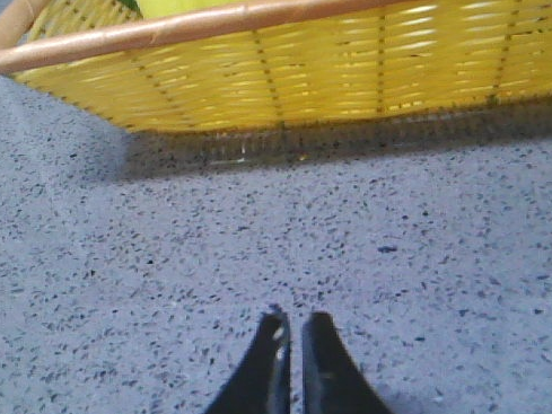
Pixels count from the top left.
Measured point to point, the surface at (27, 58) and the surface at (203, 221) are 0.09 metres apart.
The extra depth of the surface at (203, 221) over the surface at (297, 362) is 0.11 metres.
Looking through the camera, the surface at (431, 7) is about 0.18 metres away.
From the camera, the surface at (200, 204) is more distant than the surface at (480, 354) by 0.07 metres.
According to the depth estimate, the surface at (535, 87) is 0.22 metres from the camera.
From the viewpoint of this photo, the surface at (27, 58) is 0.20 metres away.
